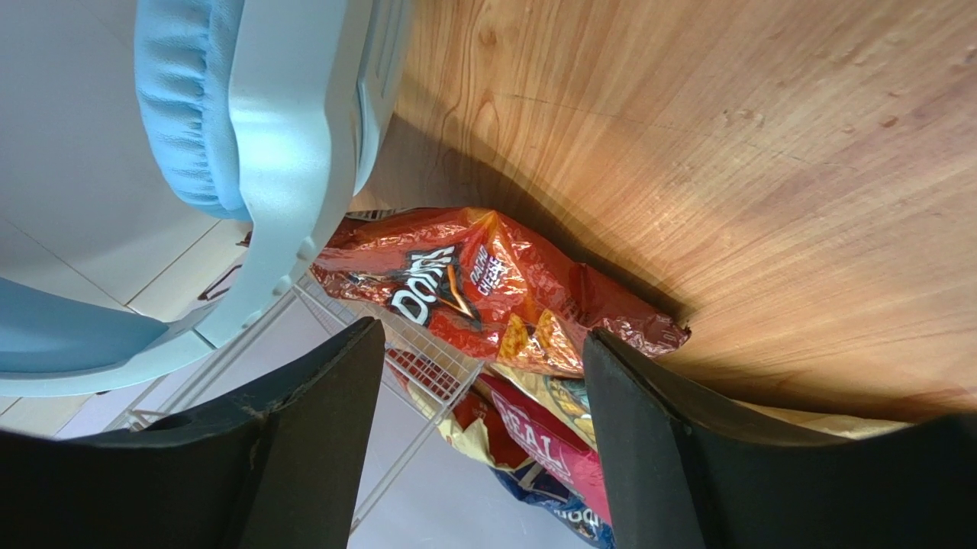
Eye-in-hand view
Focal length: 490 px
Question: whats the distance gripper tips -> the CHIPS bag @ (453, 265)
Roughly is fine.
Answer: 5 inches

